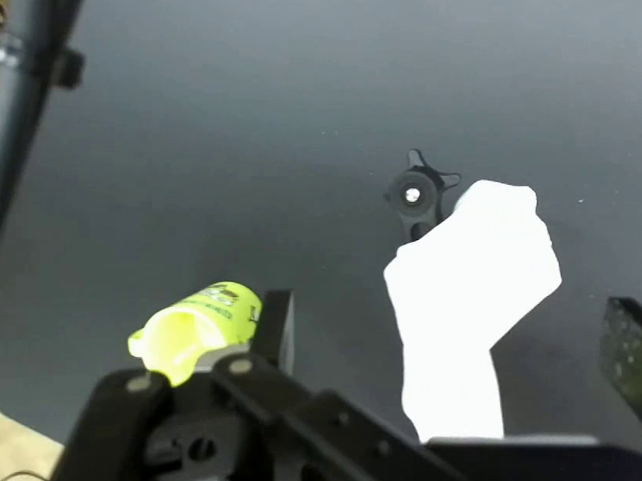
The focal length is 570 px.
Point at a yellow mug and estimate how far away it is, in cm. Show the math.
Pixel: (205, 323)
Edges: (144, 363), (254, 294)
Size in pixels = sqrt((254 - 144)**2 + (363 - 294)**2) = 130 px
Actual size ~ 12.4 cm
Distance = focal length * actual size / size in pixels = 570 * 12.4 / 130 = 54.4 cm
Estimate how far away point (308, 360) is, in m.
0.595
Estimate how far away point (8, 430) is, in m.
1.788
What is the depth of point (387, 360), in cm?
57.2
